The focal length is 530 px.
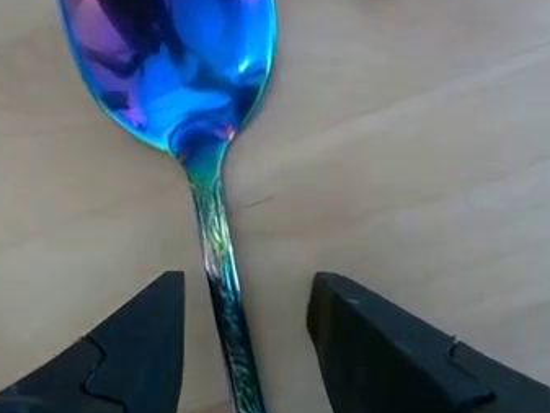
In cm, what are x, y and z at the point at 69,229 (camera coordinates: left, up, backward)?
(4.5, -0.5, -11.1)

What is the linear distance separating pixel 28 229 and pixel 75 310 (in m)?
0.02

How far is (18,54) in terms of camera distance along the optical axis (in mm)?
116

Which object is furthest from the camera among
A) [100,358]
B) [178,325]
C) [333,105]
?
[333,105]

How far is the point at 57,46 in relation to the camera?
11.5cm

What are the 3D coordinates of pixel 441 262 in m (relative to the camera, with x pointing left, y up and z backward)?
(-0.031, -0.010, -0.106)

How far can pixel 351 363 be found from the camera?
0.268 ft

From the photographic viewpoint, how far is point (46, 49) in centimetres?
11.5

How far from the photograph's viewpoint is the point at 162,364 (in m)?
0.08

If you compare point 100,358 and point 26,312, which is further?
point 26,312

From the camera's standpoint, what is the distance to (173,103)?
10.4 cm

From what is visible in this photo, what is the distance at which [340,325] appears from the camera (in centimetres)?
8.5

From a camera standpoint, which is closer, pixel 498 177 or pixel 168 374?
pixel 168 374

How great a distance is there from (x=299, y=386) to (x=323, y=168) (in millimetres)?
43

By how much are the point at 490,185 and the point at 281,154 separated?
0.04 m

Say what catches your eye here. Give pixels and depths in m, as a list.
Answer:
- handle [227, 340]: 0.103 m
- iridescent spoon [162, 13]: 0.100 m

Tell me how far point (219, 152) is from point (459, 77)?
0.05m

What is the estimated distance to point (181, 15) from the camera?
3.97 inches
